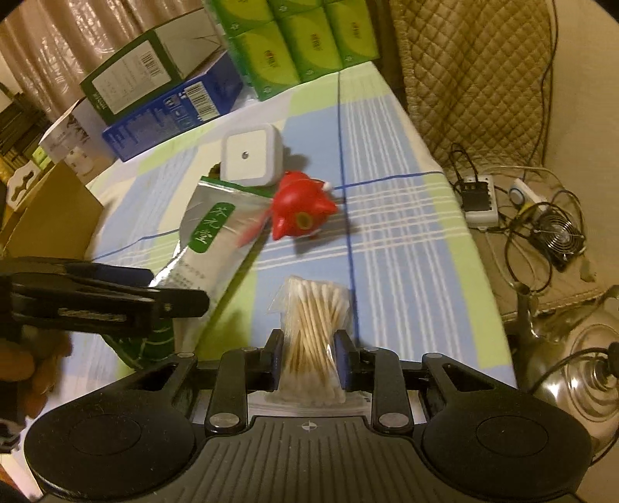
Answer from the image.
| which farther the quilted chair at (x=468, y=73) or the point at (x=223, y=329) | the quilted chair at (x=468, y=73) |
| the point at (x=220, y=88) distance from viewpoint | 42.0 centimeters |
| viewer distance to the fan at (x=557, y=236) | 43.5 centimeters |
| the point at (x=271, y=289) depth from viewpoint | 22.0 centimeters |
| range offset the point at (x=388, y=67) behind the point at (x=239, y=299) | 25.8 centimeters |
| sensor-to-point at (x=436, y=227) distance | 20.6 centimeters |
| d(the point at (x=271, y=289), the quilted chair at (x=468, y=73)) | 61.4 centimeters |
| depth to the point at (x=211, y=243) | 21.7 centimeters |
